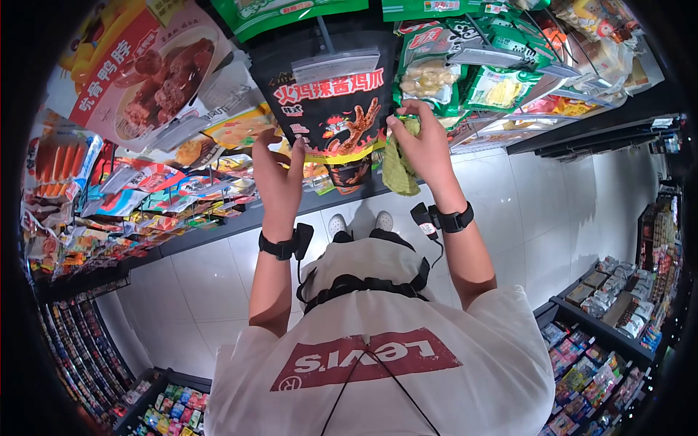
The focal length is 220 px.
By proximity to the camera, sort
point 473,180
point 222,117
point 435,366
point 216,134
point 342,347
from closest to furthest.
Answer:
point 435,366
point 342,347
point 222,117
point 216,134
point 473,180

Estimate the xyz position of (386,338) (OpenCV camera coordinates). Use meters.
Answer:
(0.035, 0.149, 0.255)

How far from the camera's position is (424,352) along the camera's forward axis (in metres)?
0.22

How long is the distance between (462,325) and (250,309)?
1.261ft

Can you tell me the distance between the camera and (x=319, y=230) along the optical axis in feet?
5.06

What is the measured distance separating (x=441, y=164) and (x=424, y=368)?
0.28 m

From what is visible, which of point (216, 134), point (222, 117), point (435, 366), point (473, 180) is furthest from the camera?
point (473, 180)

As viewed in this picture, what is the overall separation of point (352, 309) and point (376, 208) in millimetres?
1232

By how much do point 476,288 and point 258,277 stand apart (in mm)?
412

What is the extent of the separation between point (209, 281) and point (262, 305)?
157.3cm

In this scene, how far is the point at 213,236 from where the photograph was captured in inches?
55.11

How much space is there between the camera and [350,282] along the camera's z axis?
1.436ft

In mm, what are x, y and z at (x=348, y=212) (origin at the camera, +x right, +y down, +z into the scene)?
(-75, -59, 1514)

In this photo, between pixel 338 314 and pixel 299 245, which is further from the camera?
pixel 299 245

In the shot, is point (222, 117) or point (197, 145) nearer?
point (222, 117)

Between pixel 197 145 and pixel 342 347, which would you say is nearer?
pixel 342 347

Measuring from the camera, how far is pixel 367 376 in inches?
7.62

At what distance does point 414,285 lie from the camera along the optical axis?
1.484 feet

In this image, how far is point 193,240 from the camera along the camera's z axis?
139.6cm

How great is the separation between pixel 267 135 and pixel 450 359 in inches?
16.16

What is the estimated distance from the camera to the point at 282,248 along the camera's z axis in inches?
14.17

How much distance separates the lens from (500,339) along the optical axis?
0.23 metres

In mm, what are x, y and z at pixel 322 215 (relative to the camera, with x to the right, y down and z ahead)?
(-258, -43, 1540)
